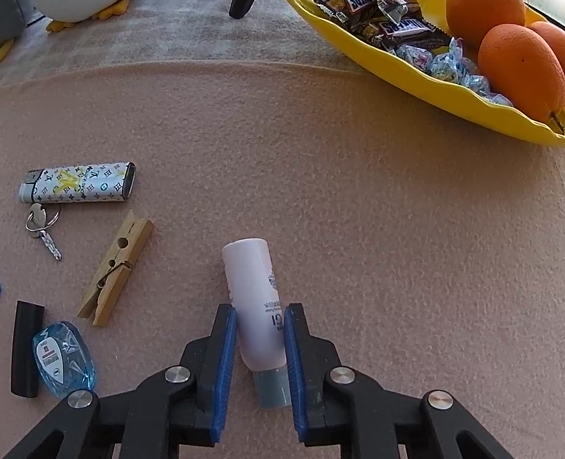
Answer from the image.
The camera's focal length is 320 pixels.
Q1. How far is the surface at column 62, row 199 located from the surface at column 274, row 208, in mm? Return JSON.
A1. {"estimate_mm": 120}

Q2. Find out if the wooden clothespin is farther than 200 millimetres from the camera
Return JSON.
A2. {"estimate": false}

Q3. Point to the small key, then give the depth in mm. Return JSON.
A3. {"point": [42, 228], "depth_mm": 141}

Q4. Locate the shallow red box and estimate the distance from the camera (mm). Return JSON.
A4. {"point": null, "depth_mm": null}

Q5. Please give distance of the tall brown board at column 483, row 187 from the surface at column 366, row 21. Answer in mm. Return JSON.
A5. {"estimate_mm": null}

